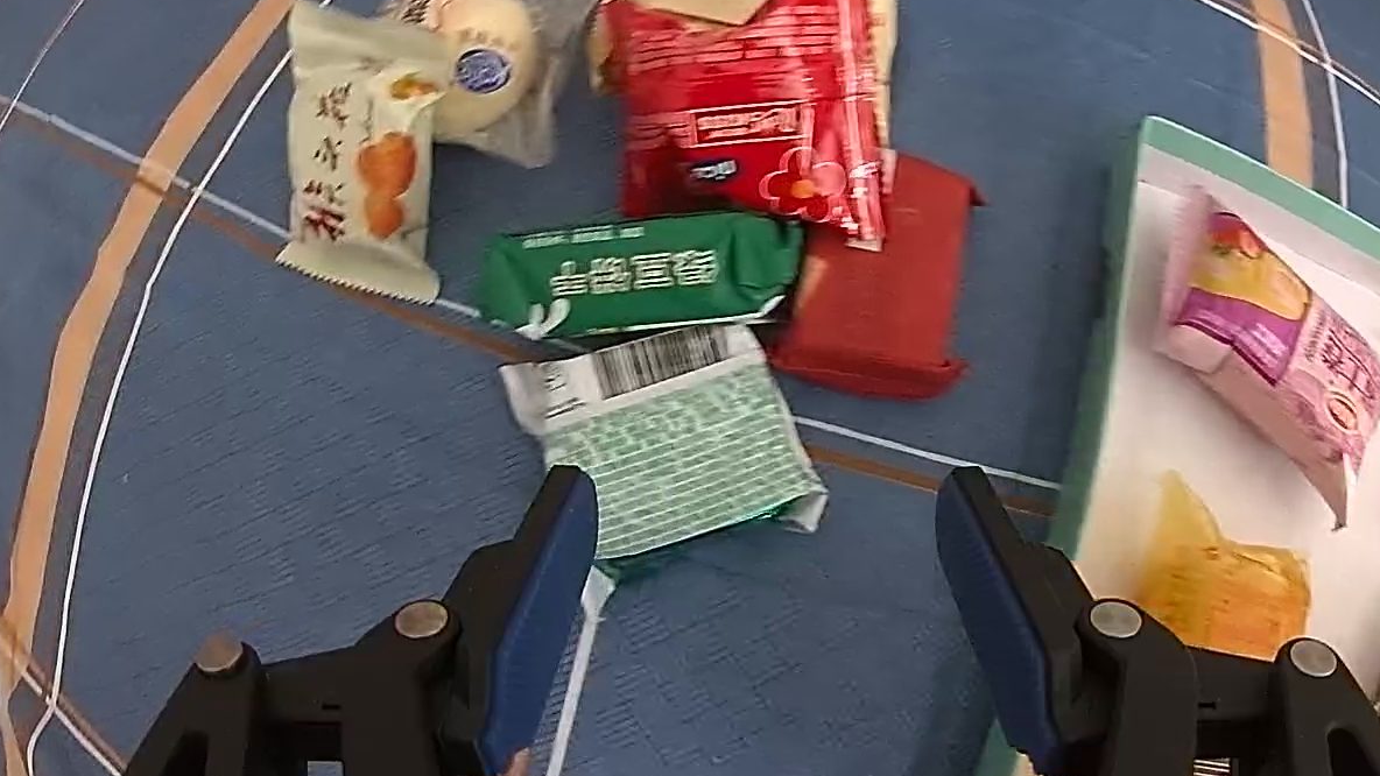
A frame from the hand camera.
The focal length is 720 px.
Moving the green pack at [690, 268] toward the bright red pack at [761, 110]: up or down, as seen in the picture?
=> up
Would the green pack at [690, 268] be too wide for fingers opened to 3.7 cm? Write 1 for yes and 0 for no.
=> 0
